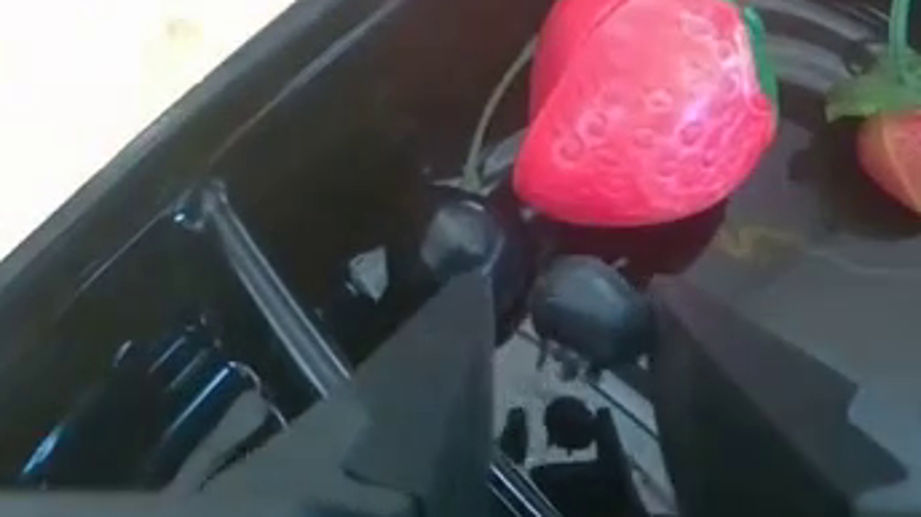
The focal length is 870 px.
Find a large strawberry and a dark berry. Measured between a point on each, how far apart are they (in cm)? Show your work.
Large strawberry: pixel (651, 95), depth ≈ 13.0 cm
Dark berry: pixel (590, 312), depth ≈ 13.0 cm
Gap across the image ≈ 3.4 cm
Depth gap = 13.0 - 13.0 = 0.0 cm
Straight-line distance = √(gap across the image² + depth gap²) = √(3.4² + 0.0²) = 3.4 cm
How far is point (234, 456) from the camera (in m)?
0.143
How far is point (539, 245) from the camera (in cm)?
15.1
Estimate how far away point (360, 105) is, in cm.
13.8
